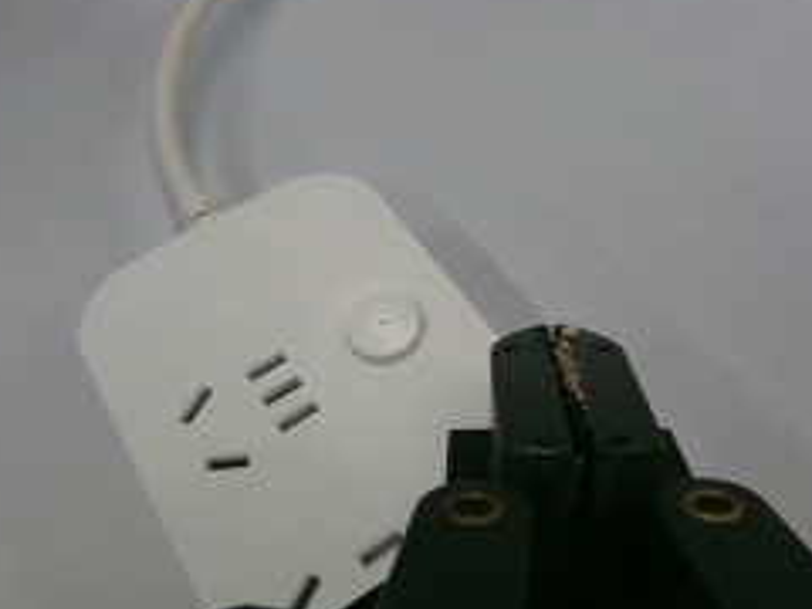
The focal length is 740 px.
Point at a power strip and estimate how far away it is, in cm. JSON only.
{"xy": [289, 340], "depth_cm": 13.8}
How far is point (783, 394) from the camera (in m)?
0.161
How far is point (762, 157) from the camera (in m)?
0.197
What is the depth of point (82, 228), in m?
0.195
